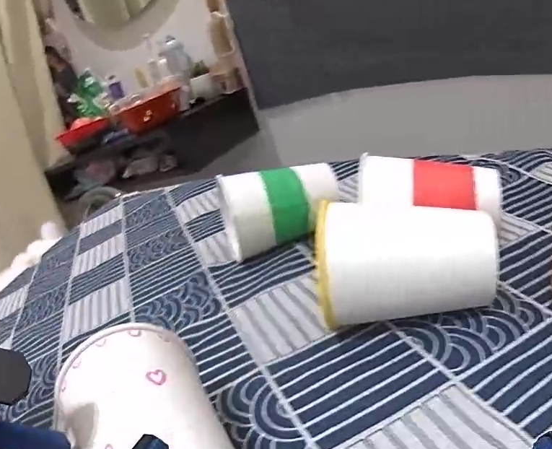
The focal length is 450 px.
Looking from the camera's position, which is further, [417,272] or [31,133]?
[31,133]

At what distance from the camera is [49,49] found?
134.0 centimetres

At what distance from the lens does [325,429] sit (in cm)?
18.8

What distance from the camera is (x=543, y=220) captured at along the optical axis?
29.1 centimetres

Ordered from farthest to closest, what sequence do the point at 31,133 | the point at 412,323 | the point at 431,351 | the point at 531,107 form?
the point at 31,133
the point at 531,107
the point at 412,323
the point at 431,351

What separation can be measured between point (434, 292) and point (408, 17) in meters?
0.879

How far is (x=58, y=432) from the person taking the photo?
203 millimetres

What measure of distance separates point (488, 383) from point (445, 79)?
89.6 cm

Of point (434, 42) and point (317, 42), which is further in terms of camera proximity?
point (317, 42)

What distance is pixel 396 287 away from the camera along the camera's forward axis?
0.701ft

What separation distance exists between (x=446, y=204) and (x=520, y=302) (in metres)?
0.076

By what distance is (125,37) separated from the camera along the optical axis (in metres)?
1.275

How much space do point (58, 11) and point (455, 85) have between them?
1.365m

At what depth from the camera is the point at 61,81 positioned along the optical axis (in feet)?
4.522

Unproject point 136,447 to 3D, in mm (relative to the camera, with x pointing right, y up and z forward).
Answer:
(-37, -53, 97)

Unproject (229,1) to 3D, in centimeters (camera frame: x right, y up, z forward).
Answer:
(-14.2, 60.5, 109.1)

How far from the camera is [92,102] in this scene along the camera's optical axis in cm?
136.7

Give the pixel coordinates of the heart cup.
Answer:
(156, 427)
